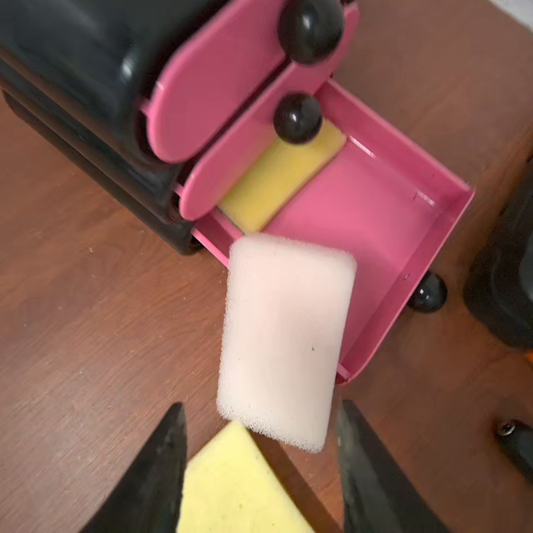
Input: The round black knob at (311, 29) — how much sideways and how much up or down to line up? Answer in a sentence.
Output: It needs 0.8 inches right and 3.9 inches up.
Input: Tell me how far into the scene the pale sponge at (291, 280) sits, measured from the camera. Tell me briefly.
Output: 7.2 inches, roughly.
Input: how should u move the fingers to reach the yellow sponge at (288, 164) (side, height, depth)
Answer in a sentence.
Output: You'd move 0.7 inches right, 0.6 inches up and 8.0 inches forward.
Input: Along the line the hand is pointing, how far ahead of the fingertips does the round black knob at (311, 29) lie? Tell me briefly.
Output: 4.2 inches.
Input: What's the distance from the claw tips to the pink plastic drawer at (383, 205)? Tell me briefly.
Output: Looks like 8.9 inches.
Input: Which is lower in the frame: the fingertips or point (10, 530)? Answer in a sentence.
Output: In the frame, point (10, 530) appears lower than the fingertips.
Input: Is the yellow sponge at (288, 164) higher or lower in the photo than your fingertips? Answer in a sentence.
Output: In the photo, the yellow sponge at (288, 164) appears higher than the fingertips.
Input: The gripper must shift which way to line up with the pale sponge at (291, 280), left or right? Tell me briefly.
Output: Confirmed: right.
